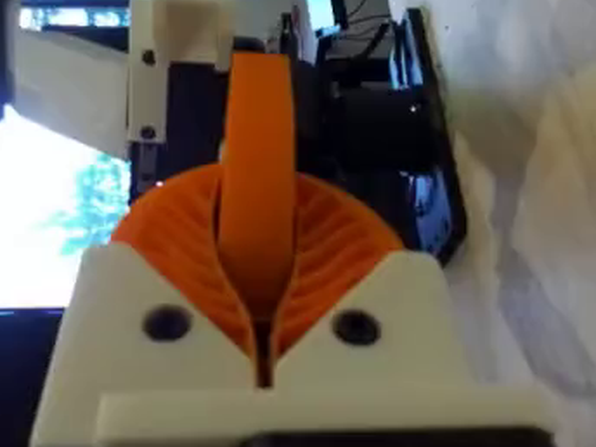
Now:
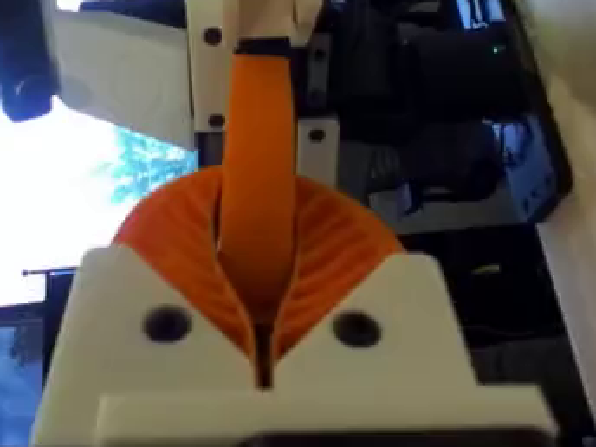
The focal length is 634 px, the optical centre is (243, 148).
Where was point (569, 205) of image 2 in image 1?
[464, 250]
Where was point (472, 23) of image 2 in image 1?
[398, 85]
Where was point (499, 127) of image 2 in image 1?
[413, 179]
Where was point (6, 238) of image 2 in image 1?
out of view
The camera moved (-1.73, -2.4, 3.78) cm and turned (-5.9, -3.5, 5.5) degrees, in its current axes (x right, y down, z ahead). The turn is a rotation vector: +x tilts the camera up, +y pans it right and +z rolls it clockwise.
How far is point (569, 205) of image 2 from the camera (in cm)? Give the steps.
Match in image 1: (464, 250)
Lens distortion: small
With the camera's turn undone = (464, 250) rotated by (5.9, 3.5, -5.5) degrees = (512, 162)
Shift in x = 512 − 569 = -57 px
Pixels from centre = 512 − 243 = 269 px
Depth = (focal length × move right − pixels from centre × move ahead) / shift = (634 × (-1.73) − 269 × 3.78) / (-57) = (-1096.82 − 1016.82) / (-57) = -2113.64 / (-57) = 37.1 cm
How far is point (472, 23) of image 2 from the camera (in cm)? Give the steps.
Match in image 1: (398, 85)
Lens distortion: small
With the camera's turn undone = (398, 85) rotated by (5.9, 3.5, -5.5) degrees = (433, -1)
Shift in x = 433 − 472 = -39 px
Pixels from centre = 433 − 243 = 190 px
Depth = (focal length × move right − pixels from centre × move ahead) / shift = (634 × (-1.73) − 190 × 3.78) / (-39) = (-1096.82 − 718.2) / (-39) = -1815.02 / (-39) = 46.5 cm
